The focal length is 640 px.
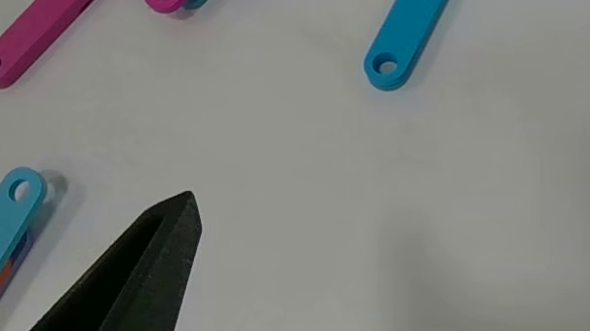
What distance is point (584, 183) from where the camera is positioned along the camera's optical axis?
217mm

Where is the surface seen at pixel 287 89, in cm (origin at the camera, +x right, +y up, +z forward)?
(-0.2, 3.1, 26.9)

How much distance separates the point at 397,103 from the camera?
252mm

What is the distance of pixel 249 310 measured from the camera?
23.8 cm

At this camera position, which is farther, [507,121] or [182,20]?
[182,20]

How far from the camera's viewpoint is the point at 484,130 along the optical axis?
0.236 metres

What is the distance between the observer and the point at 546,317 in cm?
20.3

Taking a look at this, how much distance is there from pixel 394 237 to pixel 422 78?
6.6 cm

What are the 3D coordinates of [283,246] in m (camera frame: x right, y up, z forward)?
(-0.004, -0.031, 0.243)

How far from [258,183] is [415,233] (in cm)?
6.6

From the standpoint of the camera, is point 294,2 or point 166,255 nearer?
point 166,255

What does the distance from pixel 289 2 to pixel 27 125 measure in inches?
5.00

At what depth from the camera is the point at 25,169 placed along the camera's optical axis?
27.7 centimetres

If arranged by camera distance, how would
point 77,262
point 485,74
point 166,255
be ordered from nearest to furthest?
1. point 166,255
2. point 485,74
3. point 77,262

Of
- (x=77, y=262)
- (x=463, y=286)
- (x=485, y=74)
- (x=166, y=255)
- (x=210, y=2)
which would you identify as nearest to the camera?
(x=166, y=255)

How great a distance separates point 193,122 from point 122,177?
1.47 inches

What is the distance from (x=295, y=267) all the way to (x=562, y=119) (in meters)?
0.114

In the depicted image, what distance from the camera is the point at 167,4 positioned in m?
0.288

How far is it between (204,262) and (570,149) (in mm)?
145

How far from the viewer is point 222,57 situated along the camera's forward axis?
0.285 meters

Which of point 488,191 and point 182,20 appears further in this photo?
point 182,20

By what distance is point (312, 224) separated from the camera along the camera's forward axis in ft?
0.798

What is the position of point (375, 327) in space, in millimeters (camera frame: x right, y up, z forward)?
(29, -58, 221)
